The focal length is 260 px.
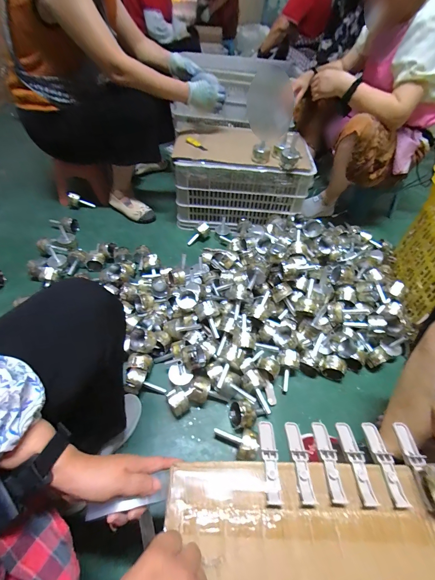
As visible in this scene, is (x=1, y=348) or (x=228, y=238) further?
(x=228, y=238)

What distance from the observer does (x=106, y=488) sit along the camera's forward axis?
11.97 inches

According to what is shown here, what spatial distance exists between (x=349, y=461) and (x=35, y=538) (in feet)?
1.358

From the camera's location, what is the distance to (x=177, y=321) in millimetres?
778

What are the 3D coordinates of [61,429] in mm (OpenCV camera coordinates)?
(-195, 174, 327)

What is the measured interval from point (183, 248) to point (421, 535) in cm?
95.4

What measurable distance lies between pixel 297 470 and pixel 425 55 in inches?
43.55

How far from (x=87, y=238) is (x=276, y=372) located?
940mm

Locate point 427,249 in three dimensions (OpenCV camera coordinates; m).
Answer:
(0.646, -0.124, 0.803)

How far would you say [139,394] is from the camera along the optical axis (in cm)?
68.0

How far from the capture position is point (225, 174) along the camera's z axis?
94.4 centimetres

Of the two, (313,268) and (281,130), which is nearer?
(313,268)

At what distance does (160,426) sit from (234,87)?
149.8cm

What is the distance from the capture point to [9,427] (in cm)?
28.9

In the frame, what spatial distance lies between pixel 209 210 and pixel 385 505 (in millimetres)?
981

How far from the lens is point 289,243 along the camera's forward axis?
860mm

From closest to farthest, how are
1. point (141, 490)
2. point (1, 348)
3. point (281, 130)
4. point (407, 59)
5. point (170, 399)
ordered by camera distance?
point (141, 490) < point (1, 348) < point (170, 399) < point (407, 59) < point (281, 130)

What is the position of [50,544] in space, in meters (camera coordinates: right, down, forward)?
(-0.211, 0.322, 0.330)

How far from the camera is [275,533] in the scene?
0.304m

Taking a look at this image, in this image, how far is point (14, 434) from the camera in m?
0.284

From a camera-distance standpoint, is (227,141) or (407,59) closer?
(407,59)

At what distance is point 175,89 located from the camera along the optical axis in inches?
37.80

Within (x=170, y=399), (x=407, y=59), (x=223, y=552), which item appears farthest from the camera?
(x=407, y=59)
